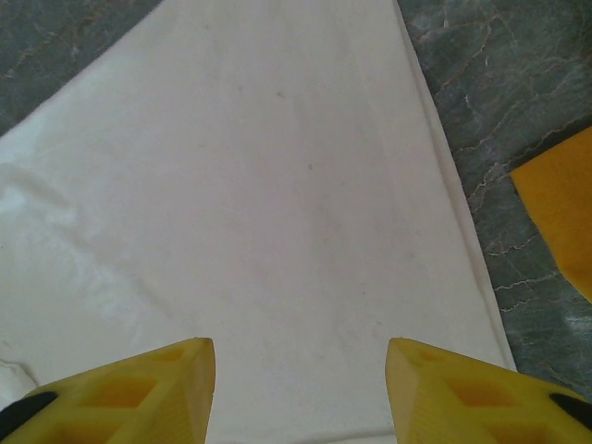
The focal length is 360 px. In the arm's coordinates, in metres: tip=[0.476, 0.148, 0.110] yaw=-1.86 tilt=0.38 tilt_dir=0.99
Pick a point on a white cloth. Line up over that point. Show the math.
White cloth: at (239, 182)
Where the gripper would land: (366, 234)
Gap right in the picture ≈ -0.065 m
Gap up in the picture ≈ 0.020 m
Picture right, in the arm's axes = (cos(yaw), sin(yaw)) = (cos(-1.86), sin(-1.86)) = (-0.285, -0.958)
Picture up, in the arm's axes = (-sin(yaw), cos(yaw)) = (0.958, -0.285)
Move = gap right × picture right + gap up × picture up = -0.065 × (-0.285, -0.958) + 0.020 × (0.958, -0.285) = (0.038, 0.057) m
Target = tip + move = (0.476, 0.148) + (0.038, 0.057) = (0.514, 0.205) m
Length of the move = √(0.038² + 0.057²) = 0.069 m
Already lined up (within 0.02 m)? 0.069 ≥ 0.02, so no
